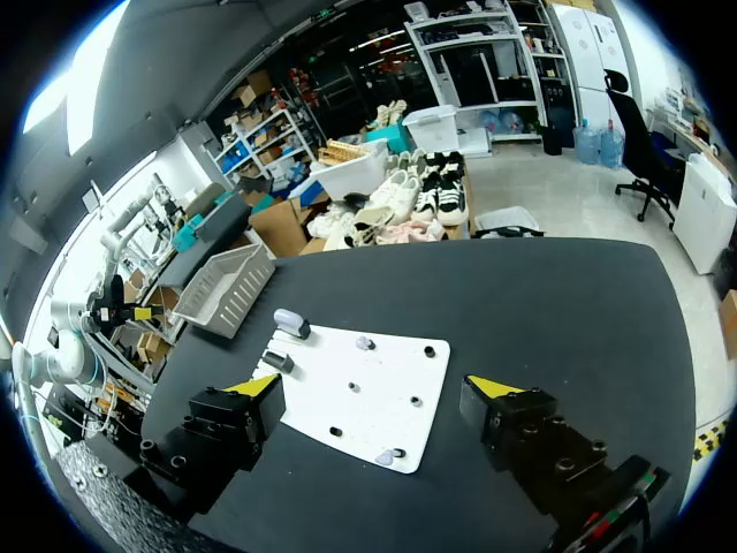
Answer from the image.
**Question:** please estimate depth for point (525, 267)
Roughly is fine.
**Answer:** roughly 302 millimeters

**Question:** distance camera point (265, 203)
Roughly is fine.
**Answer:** roughly 2903 millimeters

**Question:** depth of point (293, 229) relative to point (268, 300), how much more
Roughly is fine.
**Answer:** roughly 1083 millimeters

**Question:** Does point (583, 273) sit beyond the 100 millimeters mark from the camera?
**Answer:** yes

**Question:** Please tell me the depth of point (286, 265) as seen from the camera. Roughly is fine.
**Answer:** roughly 577 millimeters

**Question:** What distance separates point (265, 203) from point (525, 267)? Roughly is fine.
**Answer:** roughly 3296 millimeters

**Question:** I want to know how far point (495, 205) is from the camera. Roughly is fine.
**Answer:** roughly 1625 millimeters

